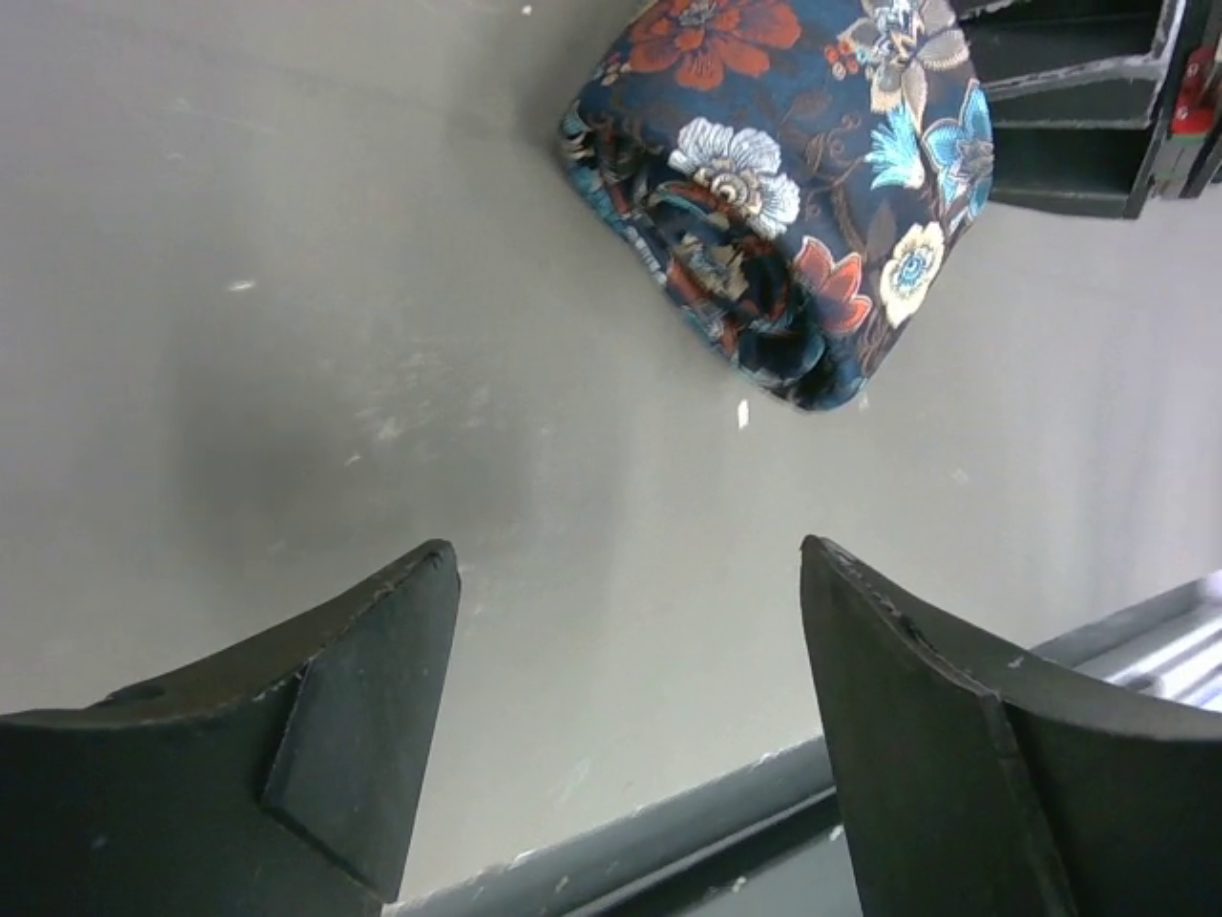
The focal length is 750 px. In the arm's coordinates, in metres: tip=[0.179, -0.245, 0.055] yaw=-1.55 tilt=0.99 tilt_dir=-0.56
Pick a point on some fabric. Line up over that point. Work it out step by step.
Fabric: at (787, 153)
Going straight down, the gripper lands at: (505, 523)
Gap right in the picture ≈ 0.027 m
Gap up in the picture ≈ 0.078 m
Picture right, in the arm's axes = (cos(yaw), sin(yaw)) = (cos(-1.55), sin(-1.55)) = (0.021, -1.000)
Picture up, in the arm's axes = (-sin(yaw), cos(yaw)) = (1.000, 0.021)
Move = gap right × picture right + gap up × picture up = 0.027 × (0.021, -1.000) + 0.078 × (1.000, 0.021) = (0.079, -0.025) m
Goal = tip + move = (0.179, -0.245) + (0.079, -0.025) = (0.258, -0.270) m
Distance to move = √(0.079² + (-0.025)²) = 0.083 m
Lined up before moving (within 0.02 m)? 0.083 ≥ 0.02, so no
